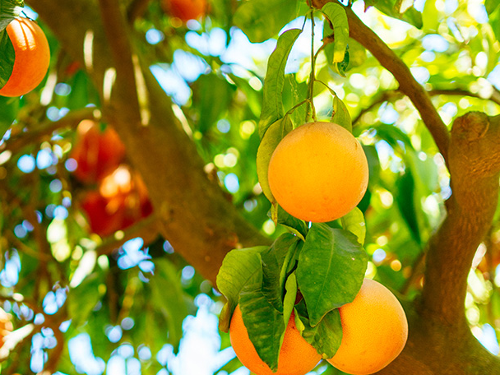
The estimated width of the cluster of fruit at [326, 196] is twelve centimetres.
Width-wise, the ripe orange at [318, 172] comes in at eight centimetres.
The camera's distance to the ripe orange at [318, 172] comes out to ninety centimetres.
